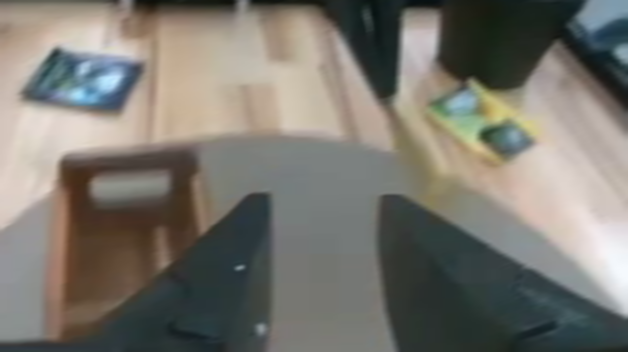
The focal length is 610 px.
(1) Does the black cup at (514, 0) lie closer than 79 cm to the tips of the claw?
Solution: Yes.
